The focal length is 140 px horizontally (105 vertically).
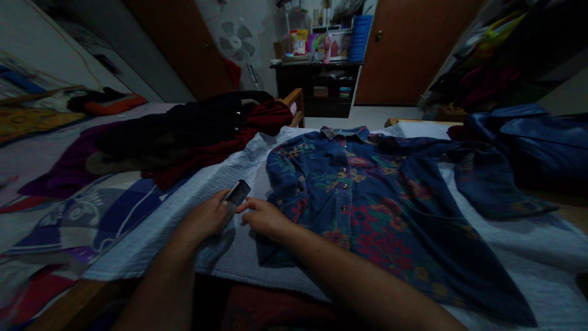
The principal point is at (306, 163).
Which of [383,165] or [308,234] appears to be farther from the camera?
[383,165]

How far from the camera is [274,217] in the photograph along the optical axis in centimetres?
25.6

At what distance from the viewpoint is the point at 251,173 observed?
0.468m

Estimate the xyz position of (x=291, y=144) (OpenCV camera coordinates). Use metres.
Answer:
(-0.060, -0.105, 0.588)

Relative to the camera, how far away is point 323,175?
18.18 inches

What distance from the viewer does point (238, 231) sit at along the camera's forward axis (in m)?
0.340

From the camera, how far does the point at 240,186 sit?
37.4cm

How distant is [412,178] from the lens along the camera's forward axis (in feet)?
1.303

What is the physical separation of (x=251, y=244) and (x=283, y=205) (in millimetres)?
131

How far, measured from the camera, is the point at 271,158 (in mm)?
447

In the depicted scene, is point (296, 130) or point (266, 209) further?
point (296, 130)

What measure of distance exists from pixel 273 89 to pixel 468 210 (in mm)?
2870

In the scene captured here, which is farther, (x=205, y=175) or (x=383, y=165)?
(x=383, y=165)

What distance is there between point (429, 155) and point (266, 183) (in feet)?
1.624

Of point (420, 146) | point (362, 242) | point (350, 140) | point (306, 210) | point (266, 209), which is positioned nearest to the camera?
point (266, 209)

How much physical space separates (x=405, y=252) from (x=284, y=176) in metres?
0.329

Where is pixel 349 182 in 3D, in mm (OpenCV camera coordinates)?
(128, 75, 425)

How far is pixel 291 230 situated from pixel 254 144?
35.8 cm

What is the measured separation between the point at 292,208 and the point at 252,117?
0.399 m

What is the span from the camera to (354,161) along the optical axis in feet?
1.609

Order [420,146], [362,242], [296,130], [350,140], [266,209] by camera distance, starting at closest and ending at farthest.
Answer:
[266,209], [362,242], [420,146], [350,140], [296,130]

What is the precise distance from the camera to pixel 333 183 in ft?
1.400

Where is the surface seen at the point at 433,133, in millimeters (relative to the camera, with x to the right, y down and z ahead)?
(491, -155, 549)
